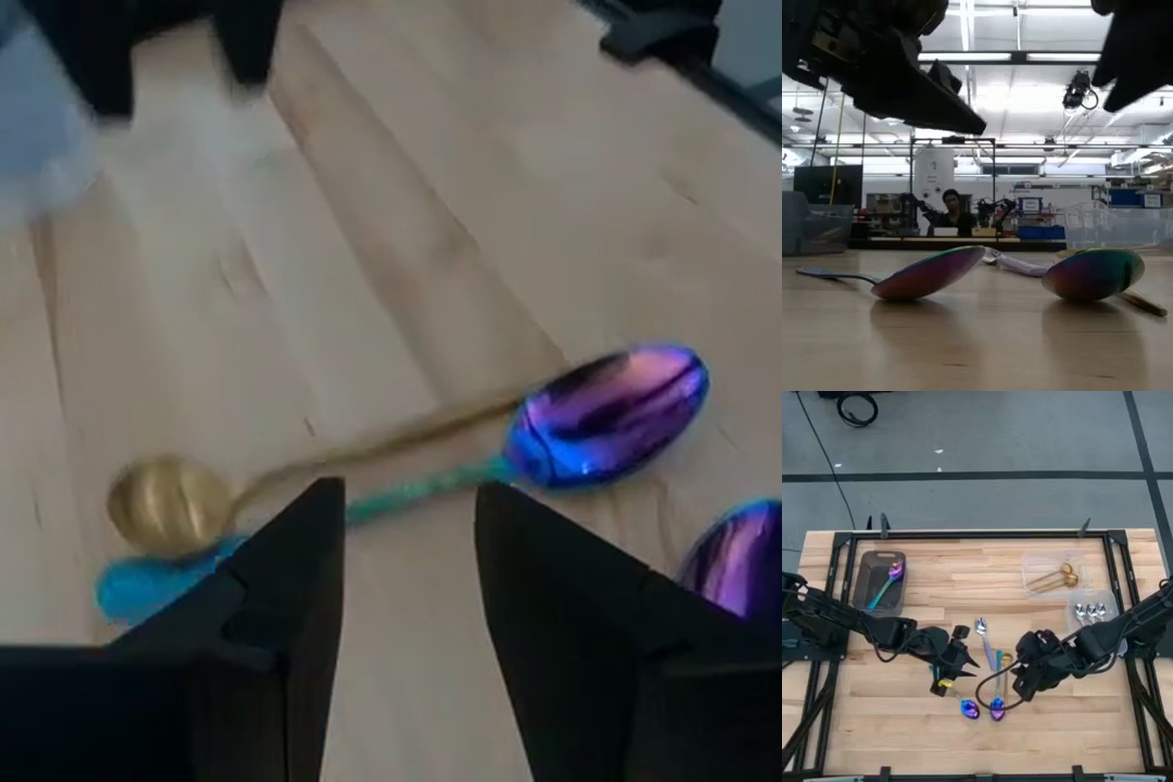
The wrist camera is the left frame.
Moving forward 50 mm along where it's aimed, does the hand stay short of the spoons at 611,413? yep
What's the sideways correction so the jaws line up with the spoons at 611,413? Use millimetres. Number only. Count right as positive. +67
